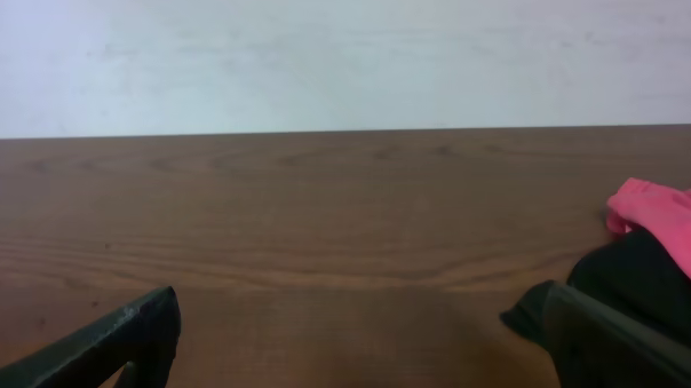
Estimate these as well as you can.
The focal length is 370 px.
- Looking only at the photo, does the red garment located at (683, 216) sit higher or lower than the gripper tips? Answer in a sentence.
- In the photo, the red garment located at (683, 216) appears higher than the gripper tips.
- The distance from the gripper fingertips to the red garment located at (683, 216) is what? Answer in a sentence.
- That's about 35.6 cm.
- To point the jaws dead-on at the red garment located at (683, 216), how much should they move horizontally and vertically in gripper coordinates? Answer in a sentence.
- The gripper should go 27.8 cm right and 8.8 cm down.
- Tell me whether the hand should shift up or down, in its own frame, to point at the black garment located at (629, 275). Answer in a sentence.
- It's down in the gripper's frame.
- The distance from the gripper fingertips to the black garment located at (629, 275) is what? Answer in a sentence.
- That's about 29.1 cm.
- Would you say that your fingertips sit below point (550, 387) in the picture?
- No.
